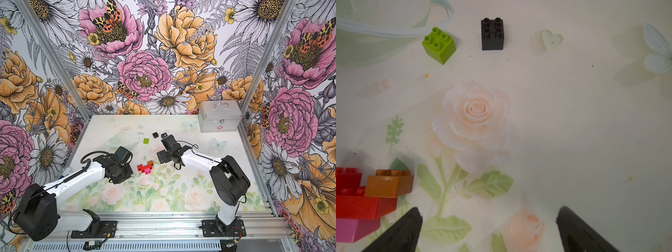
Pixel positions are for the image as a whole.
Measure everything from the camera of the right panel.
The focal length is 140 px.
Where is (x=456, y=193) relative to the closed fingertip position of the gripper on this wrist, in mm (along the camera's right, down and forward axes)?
(-48, 22, 70)

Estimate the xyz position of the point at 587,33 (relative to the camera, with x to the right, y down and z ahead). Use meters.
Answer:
(0.130, -0.136, 0.244)

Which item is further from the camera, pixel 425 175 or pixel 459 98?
pixel 459 98

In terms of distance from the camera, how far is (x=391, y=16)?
0.700 feet

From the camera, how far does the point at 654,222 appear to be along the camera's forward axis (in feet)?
0.602

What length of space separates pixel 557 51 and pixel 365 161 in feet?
0.990

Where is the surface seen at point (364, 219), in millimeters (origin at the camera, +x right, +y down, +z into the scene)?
(-144, 90, 127)

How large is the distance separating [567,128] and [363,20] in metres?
0.345

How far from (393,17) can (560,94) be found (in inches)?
11.10

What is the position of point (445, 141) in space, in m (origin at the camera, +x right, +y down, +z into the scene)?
(-0.077, 0.019, 0.176)

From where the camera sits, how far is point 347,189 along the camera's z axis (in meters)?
0.132

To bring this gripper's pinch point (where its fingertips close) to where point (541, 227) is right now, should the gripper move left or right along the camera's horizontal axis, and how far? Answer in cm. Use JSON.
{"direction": "right", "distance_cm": 5.3}

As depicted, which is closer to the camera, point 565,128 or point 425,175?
point 425,175

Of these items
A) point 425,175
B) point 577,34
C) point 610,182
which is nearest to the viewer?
point 425,175

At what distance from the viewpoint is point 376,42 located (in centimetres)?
19.9

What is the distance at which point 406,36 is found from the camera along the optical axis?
0.208 meters

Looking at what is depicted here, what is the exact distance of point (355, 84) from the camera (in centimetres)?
18.0

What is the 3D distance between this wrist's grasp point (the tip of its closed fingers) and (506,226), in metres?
0.089

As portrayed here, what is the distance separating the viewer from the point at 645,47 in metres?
0.248

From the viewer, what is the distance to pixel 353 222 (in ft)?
0.395

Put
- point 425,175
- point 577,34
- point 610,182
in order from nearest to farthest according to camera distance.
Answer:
point 425,175 → point 610,182 → point 577,34

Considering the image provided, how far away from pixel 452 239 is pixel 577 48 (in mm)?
300

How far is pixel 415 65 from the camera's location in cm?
19.7

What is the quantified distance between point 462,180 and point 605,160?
18.3 cm

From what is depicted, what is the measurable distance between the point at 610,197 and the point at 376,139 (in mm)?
303

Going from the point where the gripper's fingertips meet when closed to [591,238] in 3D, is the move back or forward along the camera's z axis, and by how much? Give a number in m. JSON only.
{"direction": "back", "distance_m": 0.023}
